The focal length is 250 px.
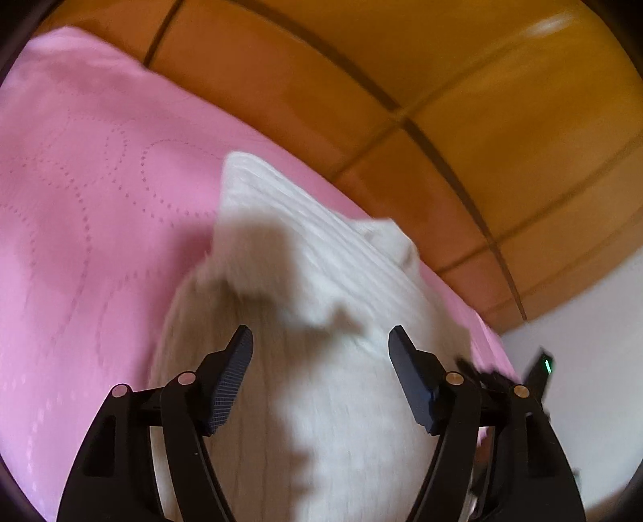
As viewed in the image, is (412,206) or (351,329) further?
(412,206)

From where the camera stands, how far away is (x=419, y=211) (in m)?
0.440

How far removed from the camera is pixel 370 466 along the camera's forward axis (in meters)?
0.152

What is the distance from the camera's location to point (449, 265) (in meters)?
0.555

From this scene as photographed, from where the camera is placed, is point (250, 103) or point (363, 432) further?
point (250, 103)

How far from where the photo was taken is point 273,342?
167 mm

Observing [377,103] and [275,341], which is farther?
[377,103]

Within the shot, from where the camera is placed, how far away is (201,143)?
0.226 m

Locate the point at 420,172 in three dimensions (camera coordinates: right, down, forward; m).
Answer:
(0.169, -0.162, 0.377)

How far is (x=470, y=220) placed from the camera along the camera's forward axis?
448 millimetres

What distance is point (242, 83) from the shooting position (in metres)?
0.260

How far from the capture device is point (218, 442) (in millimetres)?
104

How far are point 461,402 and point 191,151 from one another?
0.282 m

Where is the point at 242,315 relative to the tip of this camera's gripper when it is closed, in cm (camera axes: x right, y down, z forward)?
(-5.4, -0.1, 3.2)

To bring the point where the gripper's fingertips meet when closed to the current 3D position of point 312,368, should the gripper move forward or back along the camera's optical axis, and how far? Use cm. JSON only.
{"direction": "forward", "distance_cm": 4.4}

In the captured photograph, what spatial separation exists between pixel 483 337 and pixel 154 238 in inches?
34.74

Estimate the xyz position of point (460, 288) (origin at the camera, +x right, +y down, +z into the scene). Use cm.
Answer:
(40.0, 6.1, 62.8)

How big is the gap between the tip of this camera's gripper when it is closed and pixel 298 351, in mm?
57

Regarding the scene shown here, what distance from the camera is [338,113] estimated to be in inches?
12.03

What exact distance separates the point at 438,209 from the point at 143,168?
0.470 m

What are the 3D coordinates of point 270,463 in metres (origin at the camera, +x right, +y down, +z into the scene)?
(-0.031, 0.121, 0.114)

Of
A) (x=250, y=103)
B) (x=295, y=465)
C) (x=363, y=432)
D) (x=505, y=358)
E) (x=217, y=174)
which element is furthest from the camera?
(x=505, y=358)

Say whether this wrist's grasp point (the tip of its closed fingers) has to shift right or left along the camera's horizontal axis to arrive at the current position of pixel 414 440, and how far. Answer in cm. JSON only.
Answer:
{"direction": "right", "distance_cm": 9.6}

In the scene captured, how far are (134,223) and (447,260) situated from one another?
1.958 ft

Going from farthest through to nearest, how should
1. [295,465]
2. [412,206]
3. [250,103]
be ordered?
[412,206] > [250,103] > [295,465]

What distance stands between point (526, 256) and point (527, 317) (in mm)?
551

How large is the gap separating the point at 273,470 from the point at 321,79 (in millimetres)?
411
